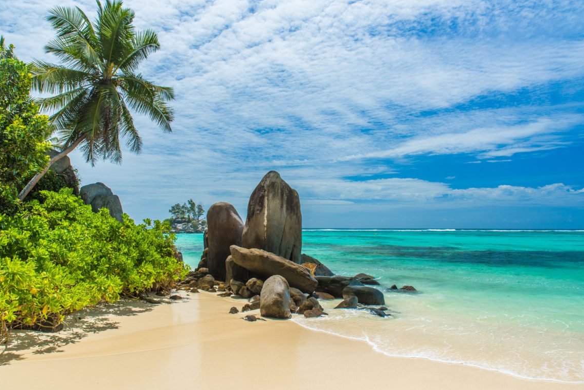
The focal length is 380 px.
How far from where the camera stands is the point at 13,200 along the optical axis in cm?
669

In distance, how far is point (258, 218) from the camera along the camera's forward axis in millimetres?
12173

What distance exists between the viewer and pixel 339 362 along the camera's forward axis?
210 inches

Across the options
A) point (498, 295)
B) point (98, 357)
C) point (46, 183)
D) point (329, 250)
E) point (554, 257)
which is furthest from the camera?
point (329, 250)

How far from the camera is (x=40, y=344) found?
17.3ft

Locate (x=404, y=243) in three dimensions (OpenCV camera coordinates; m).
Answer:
(13.05, 5.64, 44.49)

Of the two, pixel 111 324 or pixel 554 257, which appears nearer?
pixel 111 324

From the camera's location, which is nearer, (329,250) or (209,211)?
(209,211)

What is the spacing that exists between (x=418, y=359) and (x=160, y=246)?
689 cm

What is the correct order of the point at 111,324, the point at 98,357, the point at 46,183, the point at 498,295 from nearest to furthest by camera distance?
the point at 98,357, the point at 111,324, the point at 498,295, the point at 46,183

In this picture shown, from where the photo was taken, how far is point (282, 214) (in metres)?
12.4

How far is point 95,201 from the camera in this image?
59.5 ft

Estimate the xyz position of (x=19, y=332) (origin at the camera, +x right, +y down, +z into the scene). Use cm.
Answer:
(-405, 204, 560)

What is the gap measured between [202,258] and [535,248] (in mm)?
33920

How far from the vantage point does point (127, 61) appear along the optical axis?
1674 cm

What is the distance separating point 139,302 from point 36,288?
421 cm

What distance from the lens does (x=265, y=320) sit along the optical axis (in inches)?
305

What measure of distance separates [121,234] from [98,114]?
29.3 feet

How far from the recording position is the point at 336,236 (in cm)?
6889

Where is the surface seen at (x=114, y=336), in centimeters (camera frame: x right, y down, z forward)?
(-284, 226, 606)

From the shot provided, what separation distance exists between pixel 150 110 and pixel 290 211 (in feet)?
29.7

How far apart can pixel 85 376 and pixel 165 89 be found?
15388mm
